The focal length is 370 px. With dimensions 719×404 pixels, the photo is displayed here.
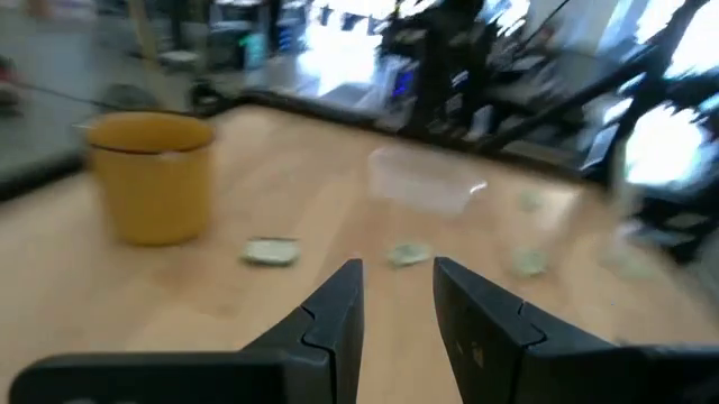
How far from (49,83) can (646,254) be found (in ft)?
13.133

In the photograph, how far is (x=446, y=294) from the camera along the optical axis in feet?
0.304

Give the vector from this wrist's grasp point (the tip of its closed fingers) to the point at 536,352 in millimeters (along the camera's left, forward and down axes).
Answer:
(-17, -54, 4)

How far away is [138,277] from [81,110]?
3.068 metres

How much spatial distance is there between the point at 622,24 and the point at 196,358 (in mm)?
4148

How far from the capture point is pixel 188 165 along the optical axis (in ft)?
0.995

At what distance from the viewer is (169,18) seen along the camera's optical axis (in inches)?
153.34

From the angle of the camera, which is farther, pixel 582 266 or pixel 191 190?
pixel 582 266

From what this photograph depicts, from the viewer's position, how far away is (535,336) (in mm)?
61

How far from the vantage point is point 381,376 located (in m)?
0.253

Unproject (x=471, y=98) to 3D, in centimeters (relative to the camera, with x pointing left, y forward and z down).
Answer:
(-32.0, 106.7, -31.8)

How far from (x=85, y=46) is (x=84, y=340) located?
17.116 feet

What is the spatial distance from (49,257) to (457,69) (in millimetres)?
635

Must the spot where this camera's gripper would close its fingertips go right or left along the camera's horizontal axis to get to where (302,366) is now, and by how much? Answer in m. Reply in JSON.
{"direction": "left", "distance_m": 0.017}

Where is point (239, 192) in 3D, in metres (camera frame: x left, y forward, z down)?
(0.149, 0.442, -0.017)

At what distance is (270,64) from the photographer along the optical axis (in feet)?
14.925

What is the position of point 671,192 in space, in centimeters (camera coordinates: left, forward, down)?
(-58.4, 68.0, -2.6)

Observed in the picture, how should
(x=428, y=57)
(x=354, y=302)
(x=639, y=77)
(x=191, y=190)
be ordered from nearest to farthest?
(x=354, y=302)
(x=191, y=190)
(x=428, y=57)
(x=639, y=77)

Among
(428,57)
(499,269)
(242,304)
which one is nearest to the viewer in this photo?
(242,304)

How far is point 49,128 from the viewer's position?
2.280 metres

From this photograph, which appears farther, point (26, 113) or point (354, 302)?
point (26, 113)

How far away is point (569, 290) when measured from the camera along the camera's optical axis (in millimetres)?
383

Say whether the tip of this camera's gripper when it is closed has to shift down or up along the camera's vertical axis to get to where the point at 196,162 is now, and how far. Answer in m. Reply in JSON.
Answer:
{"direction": "up", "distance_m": 0.057}

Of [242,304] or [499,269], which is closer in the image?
[242,304]

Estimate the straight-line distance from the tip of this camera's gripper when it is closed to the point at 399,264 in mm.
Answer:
265

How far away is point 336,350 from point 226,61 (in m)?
4.804

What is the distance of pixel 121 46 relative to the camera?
4086 mm
